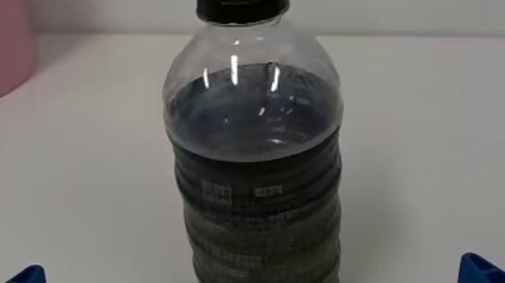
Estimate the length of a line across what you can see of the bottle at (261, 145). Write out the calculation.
Actual size ~ 6.2 cm
Opposite edges: (172, 145), (337, 145)
Size in the image = 337 - 172 = 165 px
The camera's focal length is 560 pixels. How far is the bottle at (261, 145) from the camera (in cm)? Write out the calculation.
Distance from the camera = focal length * actual size / size in the image = 560 * 6.2 / 165 = 21.0 cm
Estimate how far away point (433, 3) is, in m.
0.504
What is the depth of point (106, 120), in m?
0.435
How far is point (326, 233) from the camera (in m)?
0.227
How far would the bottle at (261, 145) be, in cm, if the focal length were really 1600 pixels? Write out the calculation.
Distance from the camera = focal length * actual size / size in the image = 1600 * 6.2 / 165 = 60.1 cm
